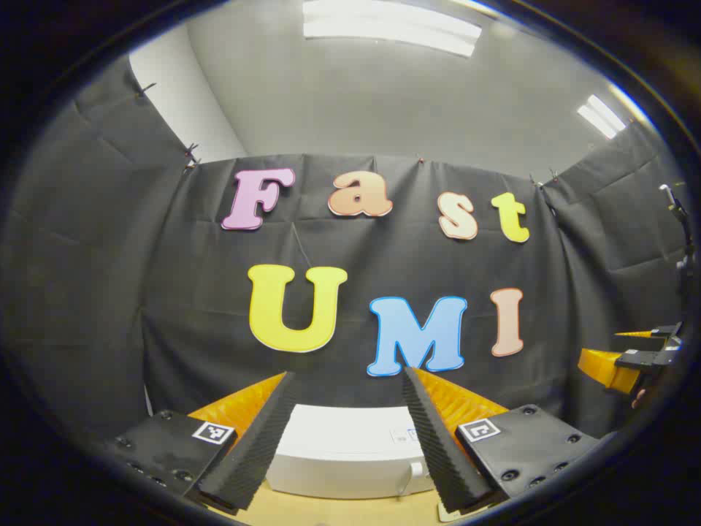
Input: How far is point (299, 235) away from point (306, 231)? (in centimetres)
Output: ~2.9 cm
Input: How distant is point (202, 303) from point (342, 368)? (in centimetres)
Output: ~55.9 cm
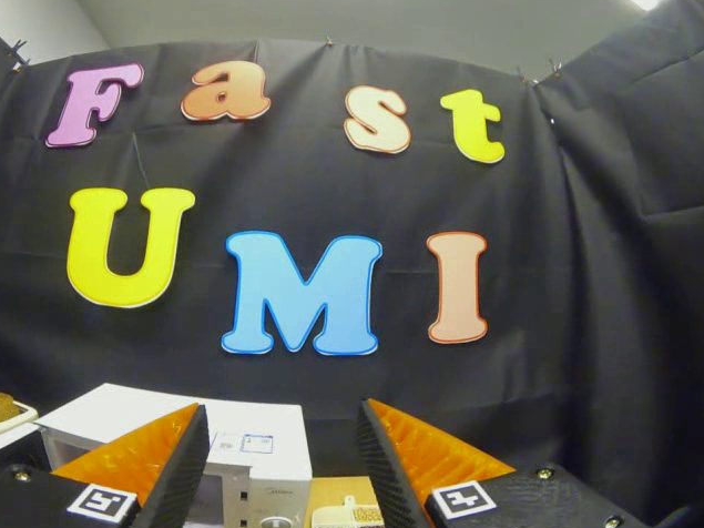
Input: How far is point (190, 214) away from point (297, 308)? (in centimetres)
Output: ~32.2 cm
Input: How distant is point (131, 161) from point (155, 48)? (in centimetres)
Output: ~44.8 cm
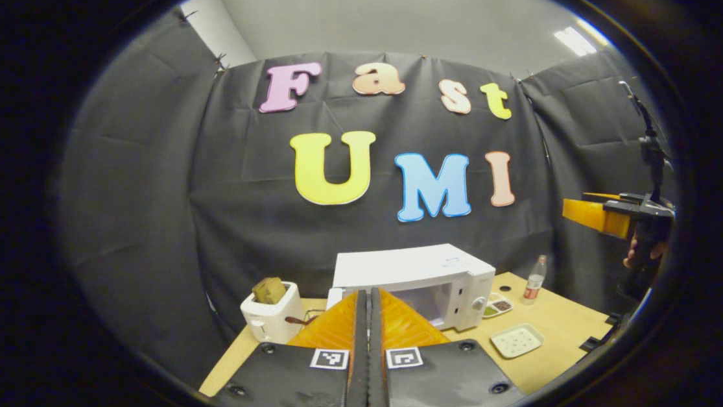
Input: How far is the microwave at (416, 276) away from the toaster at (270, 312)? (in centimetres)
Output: ~40.3 cm
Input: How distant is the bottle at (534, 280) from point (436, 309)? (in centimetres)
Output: ~39.5 cm
